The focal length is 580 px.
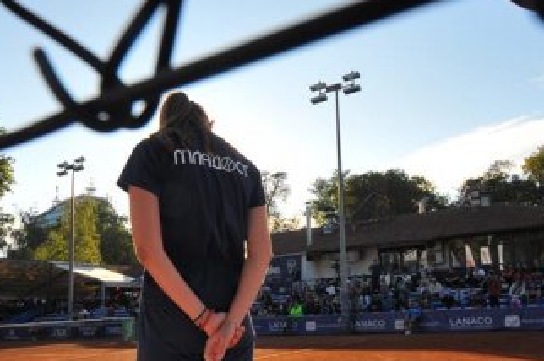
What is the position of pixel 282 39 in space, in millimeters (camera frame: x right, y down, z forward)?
(12, -132, 570)

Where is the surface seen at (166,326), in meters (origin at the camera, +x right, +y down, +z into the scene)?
(-0.39, 0.55, 2.19)

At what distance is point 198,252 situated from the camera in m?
2.31

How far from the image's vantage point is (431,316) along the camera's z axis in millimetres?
19207

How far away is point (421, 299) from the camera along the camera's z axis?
23.7 meters

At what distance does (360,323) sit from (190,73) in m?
21.6

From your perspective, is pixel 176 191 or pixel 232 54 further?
pixel 176 191

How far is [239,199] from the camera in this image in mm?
2515

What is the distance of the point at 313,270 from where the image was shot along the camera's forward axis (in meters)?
41.3

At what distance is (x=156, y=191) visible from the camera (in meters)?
2.26

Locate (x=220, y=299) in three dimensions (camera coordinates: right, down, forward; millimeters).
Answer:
(-201, 475, 2301)

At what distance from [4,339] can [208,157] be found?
29.5 metres

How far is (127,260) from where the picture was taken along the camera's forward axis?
72.3 meters

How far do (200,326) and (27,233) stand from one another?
246 feet

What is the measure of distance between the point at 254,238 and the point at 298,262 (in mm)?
40494

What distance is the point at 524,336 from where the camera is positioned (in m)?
15.0

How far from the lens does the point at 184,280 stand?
222 cm

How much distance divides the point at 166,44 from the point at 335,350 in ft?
49.1

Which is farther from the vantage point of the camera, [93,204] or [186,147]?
[93,204]

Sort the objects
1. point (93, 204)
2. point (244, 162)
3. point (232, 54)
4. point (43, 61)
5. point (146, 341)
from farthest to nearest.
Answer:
point (93, 204), point (244, 162), point (146, 341), point (43, 61), point (232, 54)

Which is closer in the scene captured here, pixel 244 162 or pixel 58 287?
pixel 244 162

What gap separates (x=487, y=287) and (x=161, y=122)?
2241 centimetres

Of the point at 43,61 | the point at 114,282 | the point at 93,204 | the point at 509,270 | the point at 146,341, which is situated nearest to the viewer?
the point at 43,61
